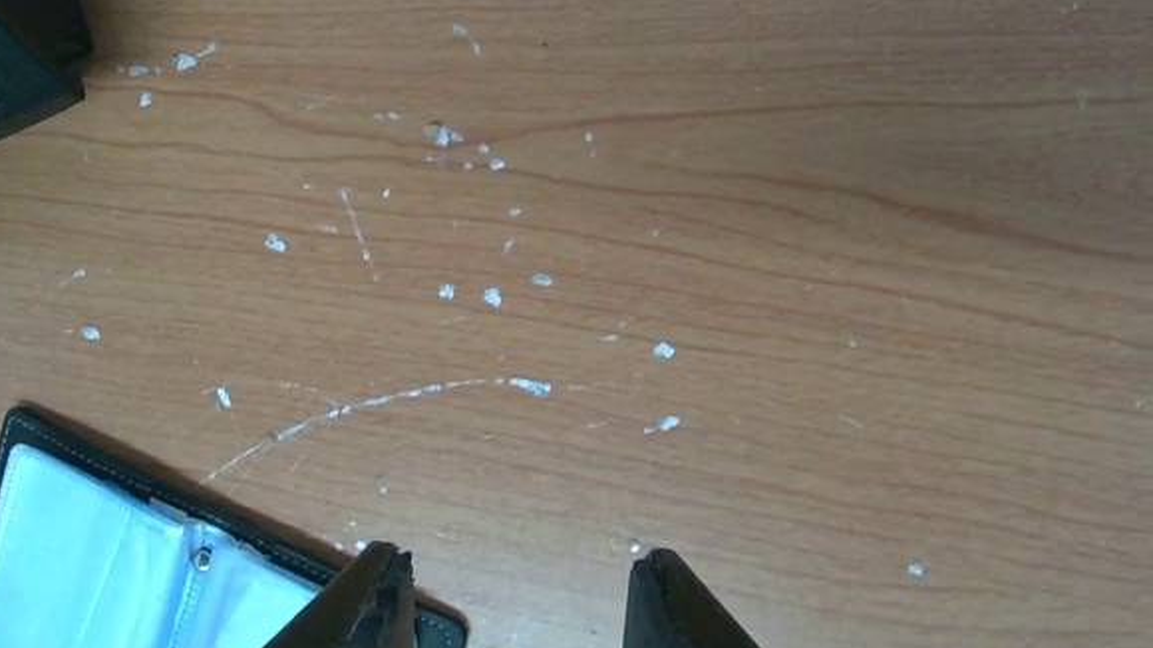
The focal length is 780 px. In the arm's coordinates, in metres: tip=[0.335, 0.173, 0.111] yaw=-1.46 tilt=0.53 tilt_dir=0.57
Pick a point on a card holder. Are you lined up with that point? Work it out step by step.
Card holder: pixel (116, 589)
Going straight down, the gripper lands at: (632, 437)
Gap right in the picture ≈ -0.143 m
Gap up in the picture ≈ -0.045 m
Picture right, in the arm's axes = (cos(yaw), sin(yaw)) = (cos(-1.46), sin(-1.46)) = (0.111, -0.994)
Picture up, in the arm's axes = (-sin(yaw), cos(yaw)) = (0.994, 0.111)
Move = gap right × picture right + gap up × picture up = -0.143 × (0.111, -0.994) + (-0.045) × (0.994, 0.111) = (-0.061, 0.137) m
Goal = tip + move = (0.335, 0.173) + (-0.061, 0.137) = (0.274, 0.310) m
Distance to move = √((-0.061)² + 0.137²) = 0.150 m
Lined up (within 0.02 m)? 0.150 ≥ 0.02, so no
